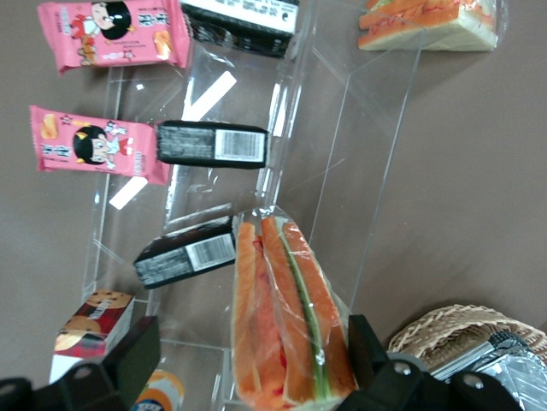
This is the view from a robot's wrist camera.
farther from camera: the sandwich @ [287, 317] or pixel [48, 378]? Pixel [48, 378] is farther.
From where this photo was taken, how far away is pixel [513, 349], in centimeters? Somewhere near 34.2 centimeters.
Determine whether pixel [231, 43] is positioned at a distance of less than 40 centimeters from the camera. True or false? True
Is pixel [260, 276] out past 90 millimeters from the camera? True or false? True
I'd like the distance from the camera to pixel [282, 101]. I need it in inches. The camera is 14.0 inches from pixel [282, 101].
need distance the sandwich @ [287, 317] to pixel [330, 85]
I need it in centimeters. Around 28.2 centimeters, point to point.
